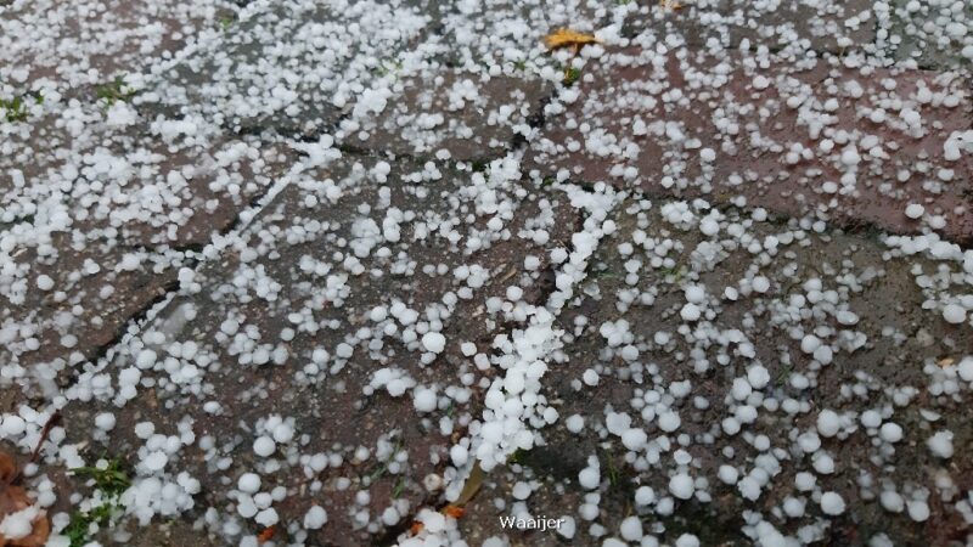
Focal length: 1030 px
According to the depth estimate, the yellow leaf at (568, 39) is 53 centimeters from the camera.
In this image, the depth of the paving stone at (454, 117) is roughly 51 centimeters.
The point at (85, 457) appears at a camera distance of 41 centimeters.
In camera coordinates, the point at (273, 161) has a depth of 50 centimeters.
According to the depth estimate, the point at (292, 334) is 43 centimeters from the camera.
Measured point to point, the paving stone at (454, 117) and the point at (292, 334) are 14 centimeters apart.
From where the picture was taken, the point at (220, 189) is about 49 centimeters away.
